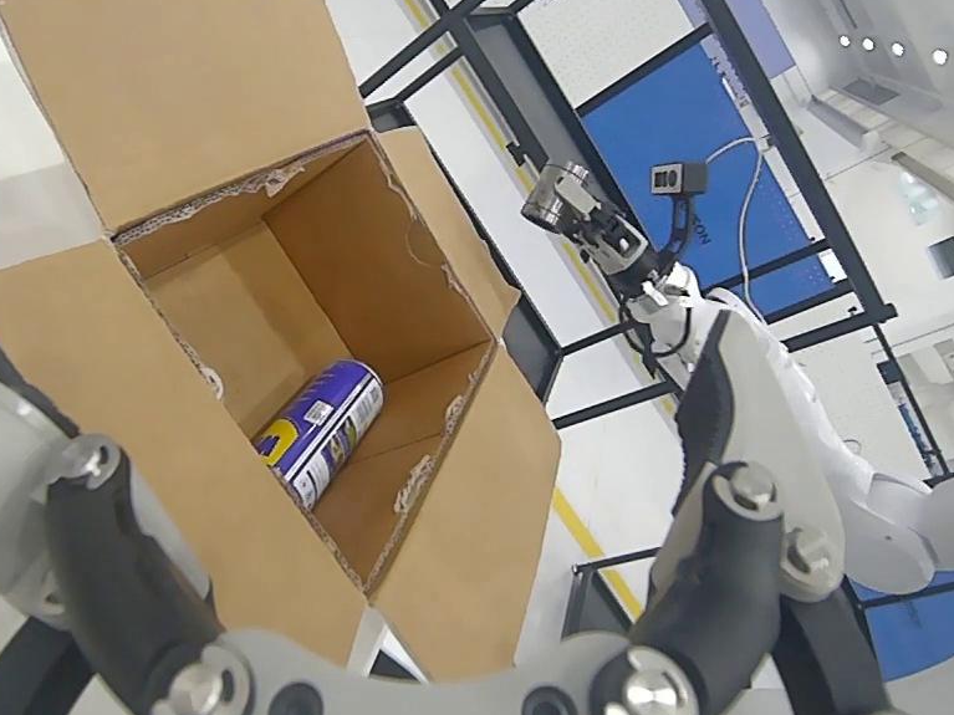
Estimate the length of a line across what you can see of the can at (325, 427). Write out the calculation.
Real size ≈ 6.3 cm
Endpoints: (291, 400), (352, 450)
Size in pixels = √((352 - 291)² + (450 - 400)²) = 79 px
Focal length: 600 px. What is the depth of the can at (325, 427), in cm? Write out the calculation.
Depth = focal length · real size / size in pixels = 600 · 6.3 / 79 = 47.8 cm
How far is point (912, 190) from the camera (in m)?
4.84
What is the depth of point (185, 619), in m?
0.07
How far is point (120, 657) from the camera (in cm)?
6.6
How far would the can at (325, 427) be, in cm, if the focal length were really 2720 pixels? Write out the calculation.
Depth = focal length · real size / size in pixels = 2720 · 6.3 / 79 = 216.9 cm
